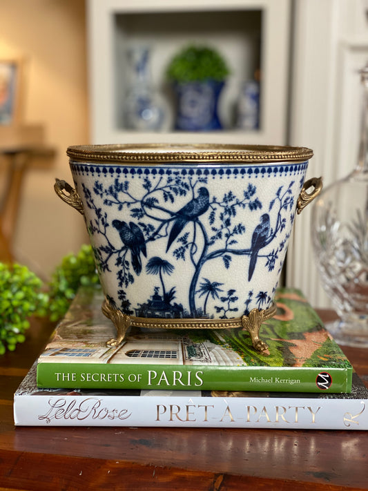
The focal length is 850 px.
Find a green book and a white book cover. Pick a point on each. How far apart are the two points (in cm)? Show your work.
Green book: pixel (194, 354), depth ≈ 72.4 cm
White book cover: pixel (190, 407), depth ≈ 69.6 cm
Offset across the image ≈ 4.0 cm
Depth offset = 72.4 - 69.6 = 2.8 cm
Straight-line distance = √(offset across the image² + depth offset²) = √(4.0² + 2.8²) = 4.9 cm
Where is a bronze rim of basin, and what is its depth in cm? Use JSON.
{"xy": [186, 154], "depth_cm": 67.3}
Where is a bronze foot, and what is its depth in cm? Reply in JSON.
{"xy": [117, 322], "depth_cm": 74.1}
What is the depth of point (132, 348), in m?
0.737
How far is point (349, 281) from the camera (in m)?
0.919
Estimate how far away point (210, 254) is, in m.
0.707
